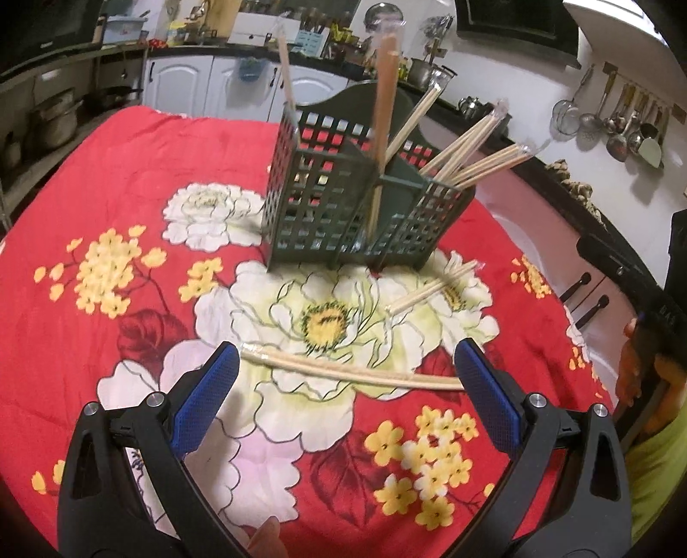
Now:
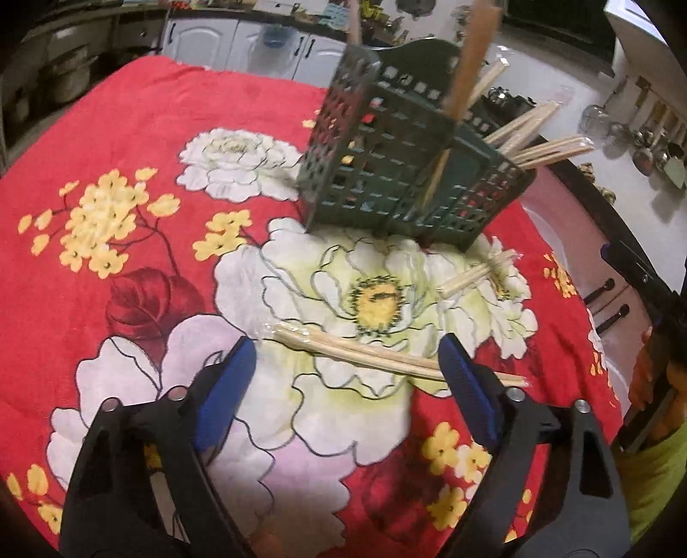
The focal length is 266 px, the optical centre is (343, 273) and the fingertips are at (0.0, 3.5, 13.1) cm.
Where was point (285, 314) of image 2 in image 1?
[249, 338]
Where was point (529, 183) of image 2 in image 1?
[470, 200]
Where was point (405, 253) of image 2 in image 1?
[353, 281]
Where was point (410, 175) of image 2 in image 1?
[347, 215]
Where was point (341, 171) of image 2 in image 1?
[286, 221]
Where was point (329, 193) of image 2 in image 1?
[280, 239]
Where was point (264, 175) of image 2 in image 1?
[232, 225]
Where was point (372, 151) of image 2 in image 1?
[310, 201]
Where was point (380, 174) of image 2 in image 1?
[320, 218]
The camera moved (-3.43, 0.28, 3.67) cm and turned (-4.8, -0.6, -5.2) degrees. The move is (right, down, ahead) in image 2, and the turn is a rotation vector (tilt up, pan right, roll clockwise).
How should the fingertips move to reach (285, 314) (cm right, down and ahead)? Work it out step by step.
In image 1: (249, 338)
Lens distortion: too large to triangulate
Depth ≈ 12.9 cm
Right of the camera = (x - centre x) * depth / focal length = (285 - 343) * 12.9 / 266 = -2.8 cm
Down from the camera = (y - centre y) * depth / focal length = (314 - 273) * 12.9 / 266 = 2.0 cm
Offset = (right, down, depth) - fingertips = (-2.8, 2.0, 12.9) - (0.0, 3.5, 13.1) = (-2.8, -1.5, -0.2) cm
Would the fingertips close on that exact spot? maybe
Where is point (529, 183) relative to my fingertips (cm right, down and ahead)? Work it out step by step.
In image 1: (470, 200)
Lens distortion: too large to triangulate
Depth ≈ 18.2 cm
Right of the camera ≈ 16.5 cm
Down from the camera ≈ -7.9 cm
Offset = (right, down, depth) - fingertips = (16.5, -7.9, 18.2) - (0.0, 3.5, 13.1) = (16.5, -11.4, 5.1) cm
Would the fingertips close on that exact spot? no
